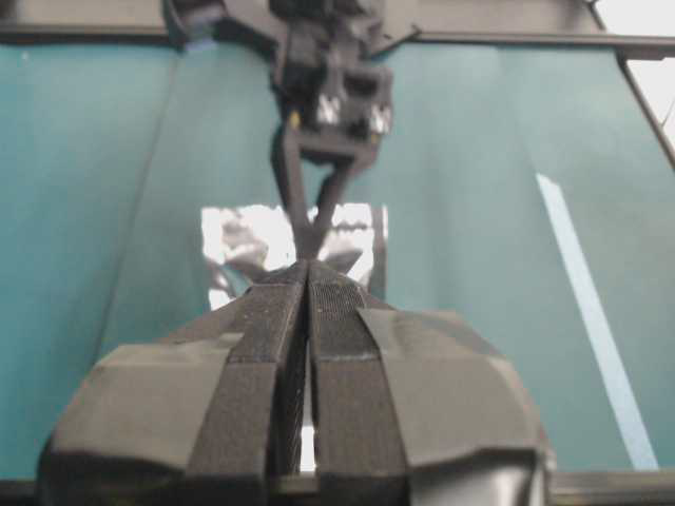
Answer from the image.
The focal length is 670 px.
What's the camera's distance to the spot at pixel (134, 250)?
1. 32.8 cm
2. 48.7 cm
2.
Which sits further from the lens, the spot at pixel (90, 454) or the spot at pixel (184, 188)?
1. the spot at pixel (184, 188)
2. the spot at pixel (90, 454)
1.
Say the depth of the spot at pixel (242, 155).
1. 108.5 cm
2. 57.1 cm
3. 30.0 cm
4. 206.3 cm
2.
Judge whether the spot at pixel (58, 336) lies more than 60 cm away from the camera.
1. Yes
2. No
2.
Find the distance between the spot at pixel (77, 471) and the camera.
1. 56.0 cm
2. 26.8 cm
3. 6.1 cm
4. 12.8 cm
3.
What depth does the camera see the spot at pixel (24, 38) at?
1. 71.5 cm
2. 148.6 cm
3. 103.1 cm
1.
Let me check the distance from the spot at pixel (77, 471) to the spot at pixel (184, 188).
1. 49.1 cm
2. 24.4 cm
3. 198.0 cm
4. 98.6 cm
1.
